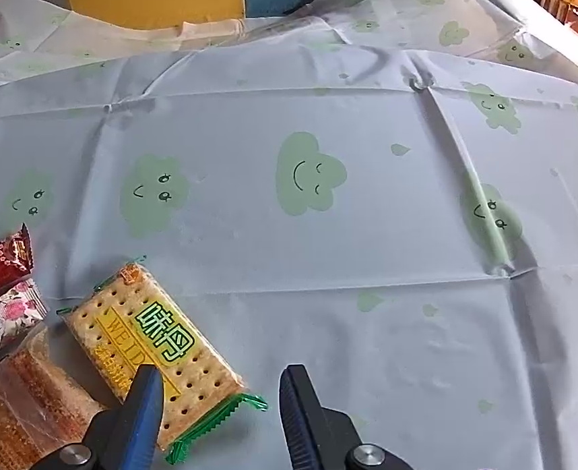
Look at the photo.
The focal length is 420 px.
Query: How far does the camera sit from the spot at (x=25, y=439)?
(a) 14.1 centimeters (b) 28.2 centimeters
Result: (a) 14.1 centimeters
Query: Need depth of the spot at (x=218, y=413) from the camera.
(a) 4.6 centimeters (b) 8.7 centimeters (c) 30.1 centimeters (d) 16.1 centimeters
Result: (d) 16.1 centimeters
Query: Need the camera-distance difference: the spot at (x=60, y=220) minus the spot at (x=351, y=462).
(a) 16.0 centimeters (b) 23.0 centimeters (c) 47.6 centimeters (d) 33.1 centimeters
Result: (a) 16.0 centimeters
Query: What is the direct line distance between the spot at (x=236, y=137) and the spot at (x=25, y=439)?
(a) 49.1 centimeters (b) 22.4 centimeters (c) 107.4 centimeters (d) 10.3 centimeters
Result: (b) 22.4 centimeters
Query: Along the viewing direction, how far away is the spot at (x=236, y=137)?
(a) 53.6 centimeters (b) 27.8 centimeters (c) 14.4 centimeters (d) 7.5 centimeters
Result: (b) 27.8 centimeters
Query: What's the depth to the spot at (x=347, y=92)?
(a) 15.4 centimeters (b) 7.7 centimeters (c) 30.8 centimeters (d) 3.8 centimeters
Result: (c) 30.8 centimeters
